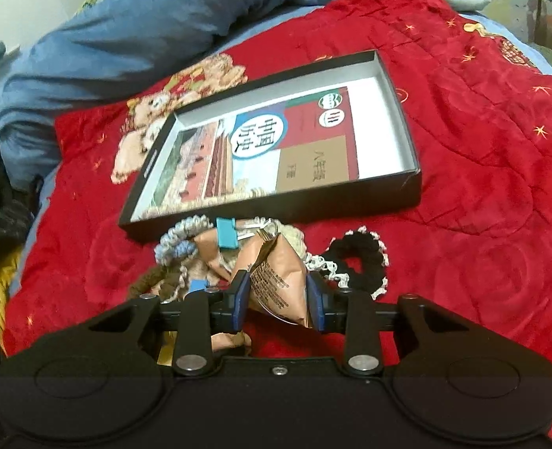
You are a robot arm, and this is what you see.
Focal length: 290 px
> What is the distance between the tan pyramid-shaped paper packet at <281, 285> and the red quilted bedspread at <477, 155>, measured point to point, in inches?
8.8 inches.
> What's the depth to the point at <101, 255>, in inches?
13.3 inches.
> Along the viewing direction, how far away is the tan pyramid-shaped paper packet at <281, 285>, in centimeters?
13.5 centimeters.
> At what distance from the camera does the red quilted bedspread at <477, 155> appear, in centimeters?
22.1 centimeters.
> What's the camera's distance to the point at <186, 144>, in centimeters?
40.0 centimeters.
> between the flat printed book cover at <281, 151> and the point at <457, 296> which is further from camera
The flat printed book cover at <281, 151>.
